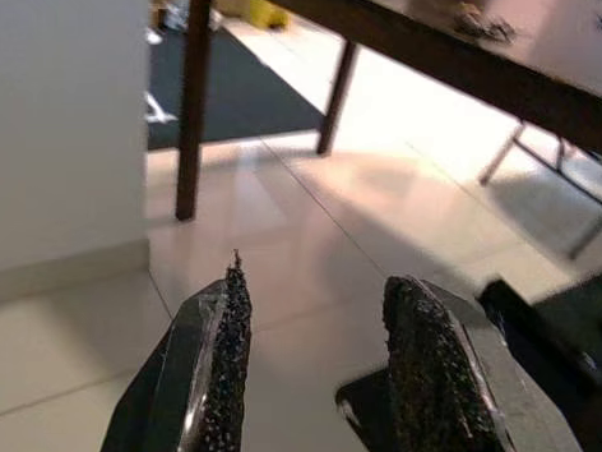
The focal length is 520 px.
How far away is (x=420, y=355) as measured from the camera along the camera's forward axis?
0.291ft

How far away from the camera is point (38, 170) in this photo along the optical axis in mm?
867

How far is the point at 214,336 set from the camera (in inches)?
3.24

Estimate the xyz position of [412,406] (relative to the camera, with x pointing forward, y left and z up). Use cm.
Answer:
(9.0, -1.9, -3.1)

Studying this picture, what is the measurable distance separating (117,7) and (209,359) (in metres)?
0.861

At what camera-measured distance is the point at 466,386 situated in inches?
2.95

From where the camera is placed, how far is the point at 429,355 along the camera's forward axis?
0.278 feet

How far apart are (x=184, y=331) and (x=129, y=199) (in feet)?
3.190

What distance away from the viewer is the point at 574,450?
68 mm

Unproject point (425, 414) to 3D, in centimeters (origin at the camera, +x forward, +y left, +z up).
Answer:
(8.5, -2.0, -3.1)

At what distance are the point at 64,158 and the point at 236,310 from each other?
0.895 metres

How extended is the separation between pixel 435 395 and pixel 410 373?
0.012 m

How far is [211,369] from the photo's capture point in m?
0.077

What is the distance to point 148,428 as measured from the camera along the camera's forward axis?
6.8 centimetres

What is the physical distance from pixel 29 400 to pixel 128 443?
92.6 cm

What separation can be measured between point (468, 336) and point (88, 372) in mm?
950

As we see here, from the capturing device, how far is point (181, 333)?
8.2 cm

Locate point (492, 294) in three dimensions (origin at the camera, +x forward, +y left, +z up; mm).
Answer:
(1159, -422, -152)
